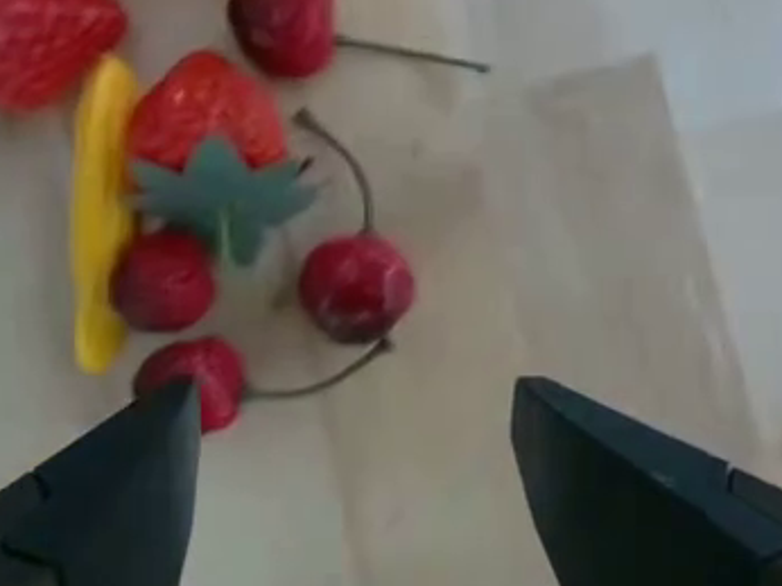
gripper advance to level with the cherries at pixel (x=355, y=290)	4 centimeters
